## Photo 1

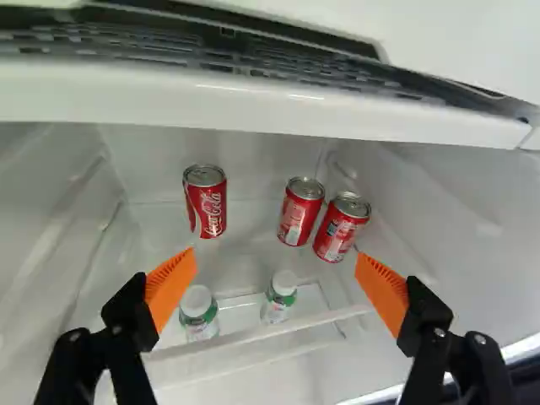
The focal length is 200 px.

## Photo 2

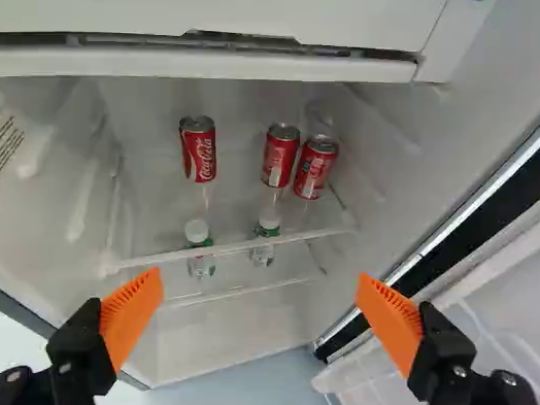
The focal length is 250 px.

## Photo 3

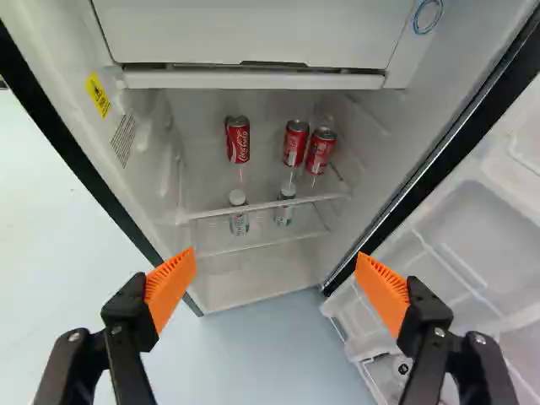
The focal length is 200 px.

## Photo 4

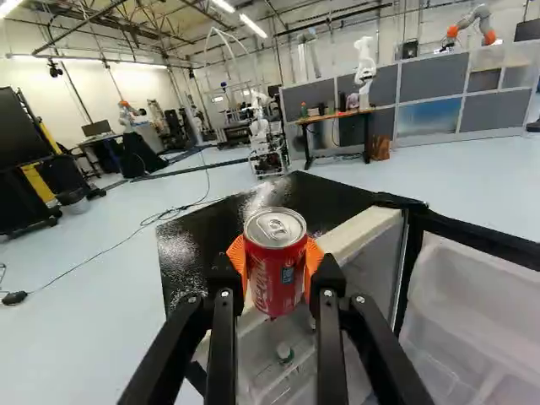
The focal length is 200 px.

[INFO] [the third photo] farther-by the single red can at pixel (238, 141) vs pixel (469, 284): 22.3 cm
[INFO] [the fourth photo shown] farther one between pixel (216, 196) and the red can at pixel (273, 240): pixel (216, 196)
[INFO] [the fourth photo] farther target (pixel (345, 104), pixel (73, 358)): pixel (345, 104)
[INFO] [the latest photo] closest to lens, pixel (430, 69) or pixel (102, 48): pixel (430, 69)
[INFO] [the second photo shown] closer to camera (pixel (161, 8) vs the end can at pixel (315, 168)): pixel (161, 8)
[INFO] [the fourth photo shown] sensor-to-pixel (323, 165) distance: 328.7 cm
